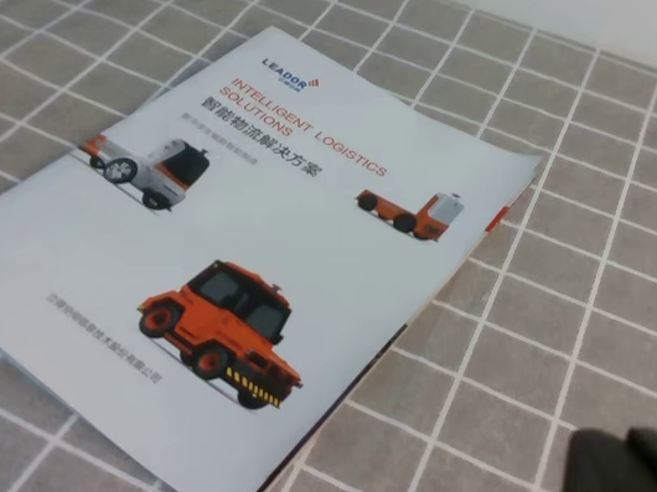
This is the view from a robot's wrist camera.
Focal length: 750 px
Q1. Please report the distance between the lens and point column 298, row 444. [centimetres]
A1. approximately 30.3 centimetres

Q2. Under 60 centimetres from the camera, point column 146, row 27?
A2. yep

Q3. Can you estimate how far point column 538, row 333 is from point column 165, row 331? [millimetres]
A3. approximately 173 millimetres

